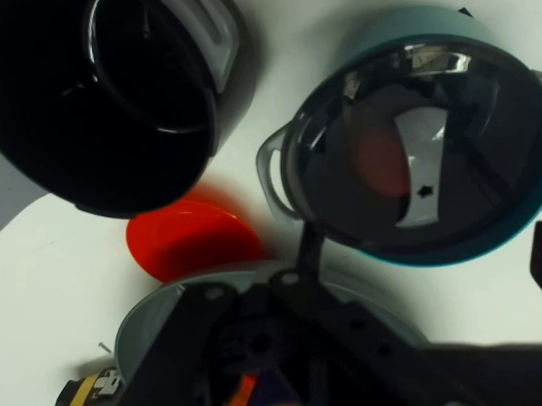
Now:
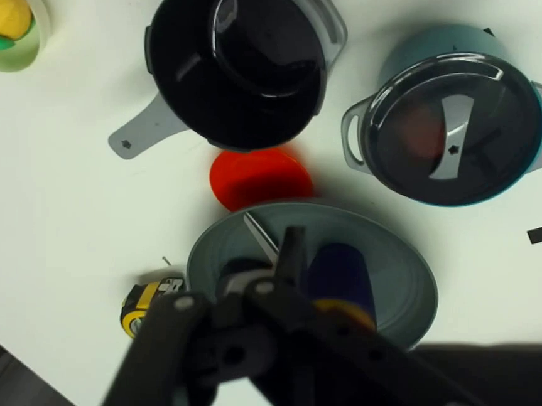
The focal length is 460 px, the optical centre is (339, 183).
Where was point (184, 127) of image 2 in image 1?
[42, 190]
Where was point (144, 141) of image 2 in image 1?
[1, 213]
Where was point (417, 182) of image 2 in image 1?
[382, 234]
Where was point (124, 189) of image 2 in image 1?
[36, 266]
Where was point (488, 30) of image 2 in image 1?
[464, 10]
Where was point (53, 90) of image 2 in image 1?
out of view
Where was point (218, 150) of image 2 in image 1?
hidden
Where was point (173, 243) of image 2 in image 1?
[107, 324]
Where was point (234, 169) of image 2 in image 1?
[158, 230]
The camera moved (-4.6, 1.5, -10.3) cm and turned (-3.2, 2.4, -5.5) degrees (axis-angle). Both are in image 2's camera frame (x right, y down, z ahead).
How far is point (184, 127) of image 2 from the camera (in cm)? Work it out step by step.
In image 1: (42, 190)
Lens distortion: small
Without the rotation = (42, 190) rotated by (3.2, -2.4, 5.5) degrees = (15, 134)
Parallax in x = 15 − 184 = -169 px
Pixels from centre = 15 − 339 = -324 px
Depth = (focal length × move right − pixels from centre × move ahead) / parallax = (460 × (-4.6) − (-324) × (-10.3)) / (-169) = (-2116 − 3337.2) / (-169) = -5453.2 / (-169) = 32.3 cm
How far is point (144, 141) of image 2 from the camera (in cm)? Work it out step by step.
In image 1: (1, 213)
Lens distortion: small
Without the rotation = (1, 213) rotated by (3.2, -2.4, 5.5) degrees = (-30, 153)
Parallax in x = -30 − 144 = -174 px
Pixels from centre = -30 − 339 = -369 px
Depth = (focal length × move right − pixels from centre × move ahead) / parallax = (460 × (-4.6) − (-369) × (-10.3)) / (-174) = (-2116 − 3800.7) / (-174) = -5916.7 / (-174) = 34.0 cm
